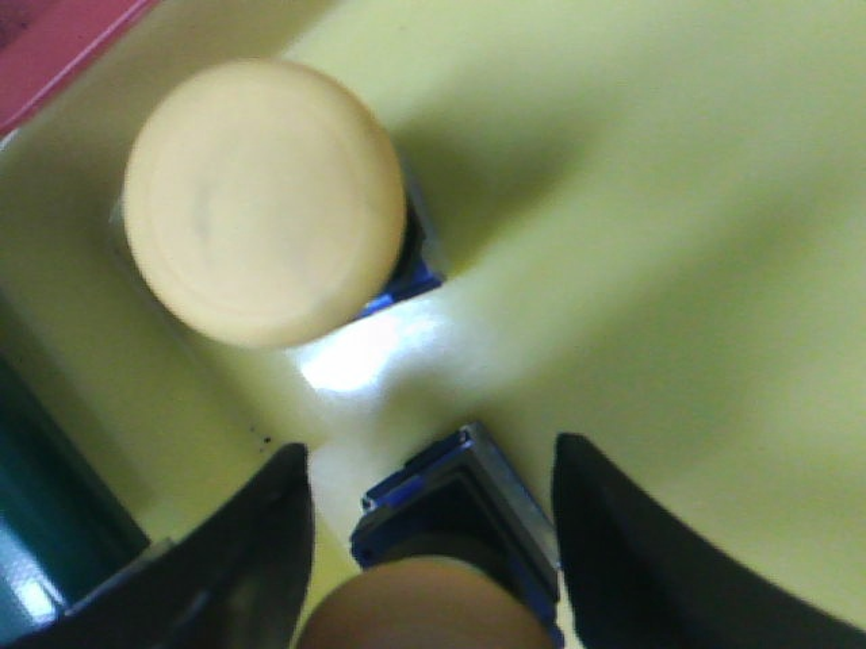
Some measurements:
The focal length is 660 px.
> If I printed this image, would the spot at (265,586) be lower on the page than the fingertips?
yes
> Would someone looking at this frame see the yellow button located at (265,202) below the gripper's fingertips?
no
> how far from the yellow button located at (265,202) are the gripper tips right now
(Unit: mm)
59 millimetres
